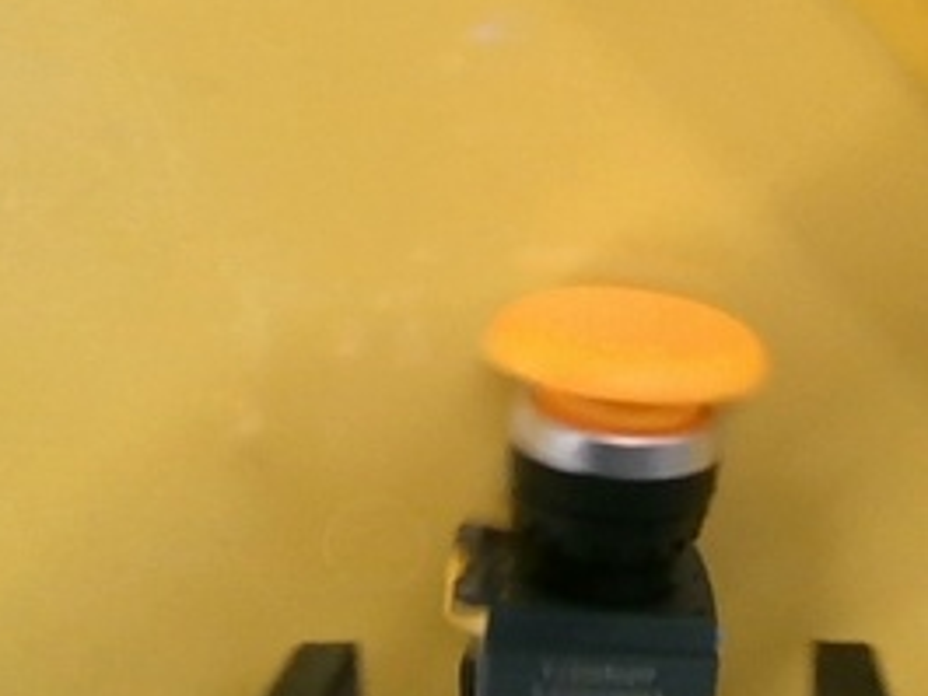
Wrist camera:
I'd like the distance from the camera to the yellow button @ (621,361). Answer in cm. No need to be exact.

18 cm.

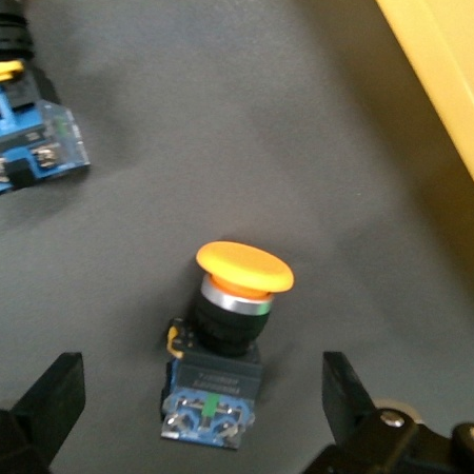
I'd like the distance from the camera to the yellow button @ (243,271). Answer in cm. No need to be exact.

15 cm.

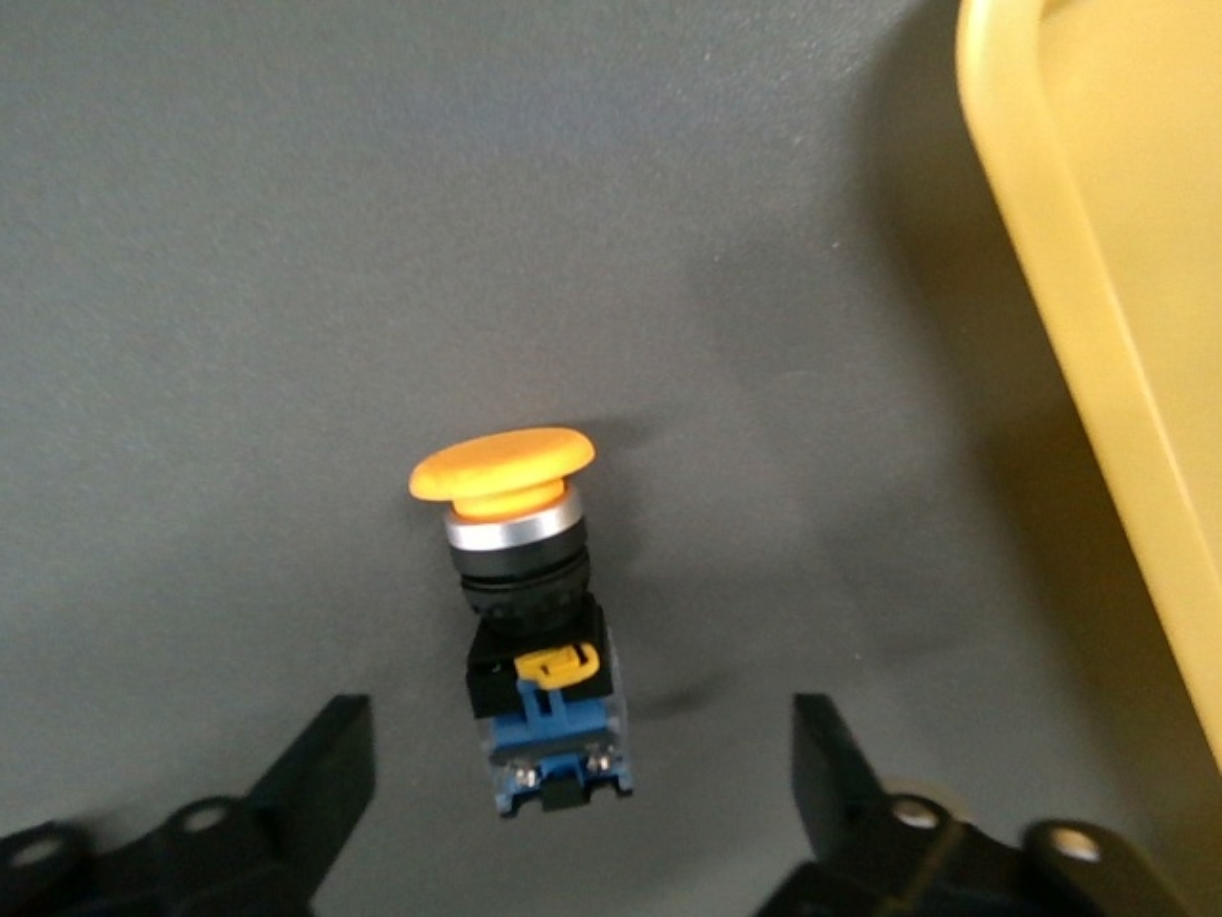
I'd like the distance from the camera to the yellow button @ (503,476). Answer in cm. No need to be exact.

15 cm.

